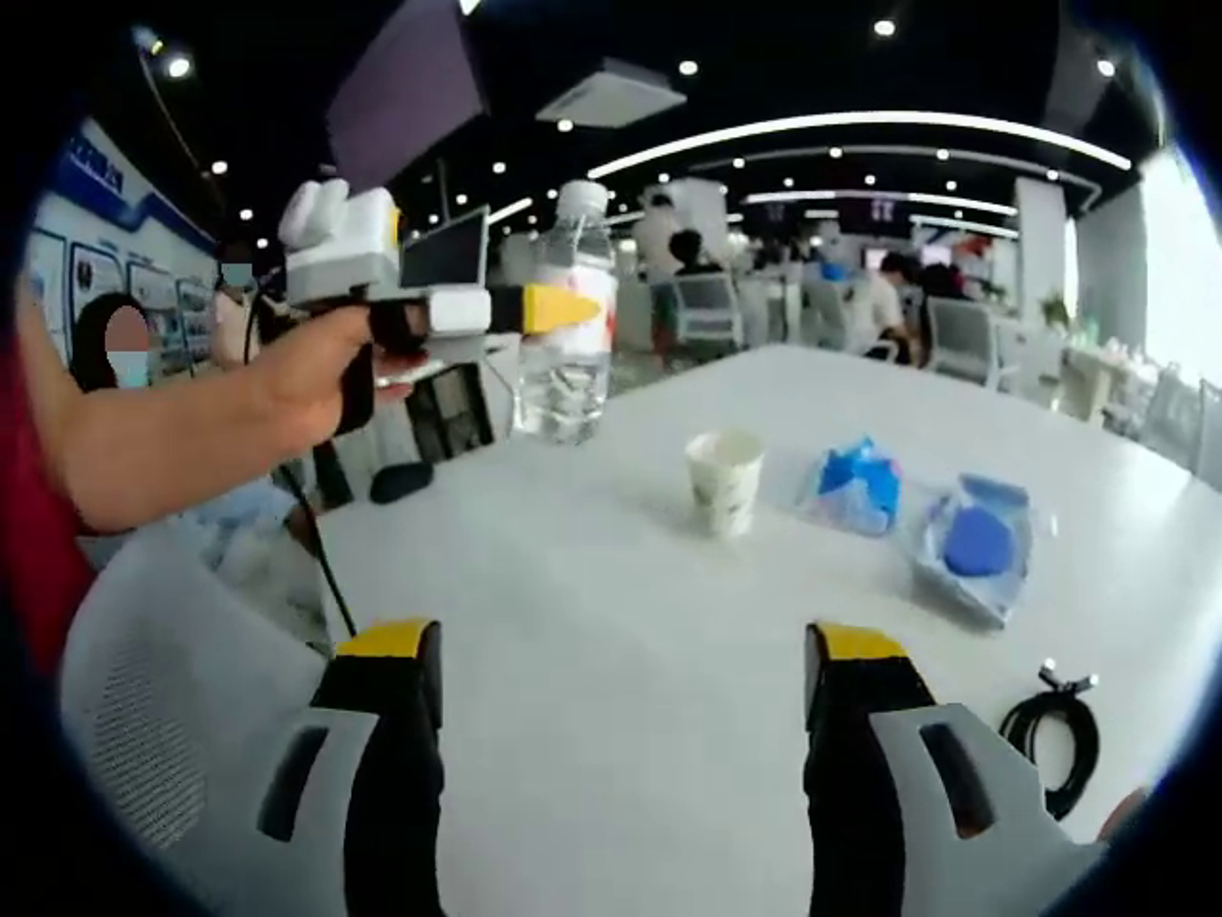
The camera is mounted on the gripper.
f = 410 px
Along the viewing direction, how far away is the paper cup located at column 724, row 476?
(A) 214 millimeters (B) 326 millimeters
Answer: B
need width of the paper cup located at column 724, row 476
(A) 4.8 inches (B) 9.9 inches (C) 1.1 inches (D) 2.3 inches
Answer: D
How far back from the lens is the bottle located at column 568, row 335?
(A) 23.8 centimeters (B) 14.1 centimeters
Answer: A
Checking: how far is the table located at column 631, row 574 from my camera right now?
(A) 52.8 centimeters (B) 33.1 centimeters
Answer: B
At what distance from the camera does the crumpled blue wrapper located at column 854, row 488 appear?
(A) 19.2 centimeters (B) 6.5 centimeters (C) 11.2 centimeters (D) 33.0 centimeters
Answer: D
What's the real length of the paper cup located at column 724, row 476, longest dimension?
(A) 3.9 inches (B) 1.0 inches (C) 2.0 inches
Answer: A
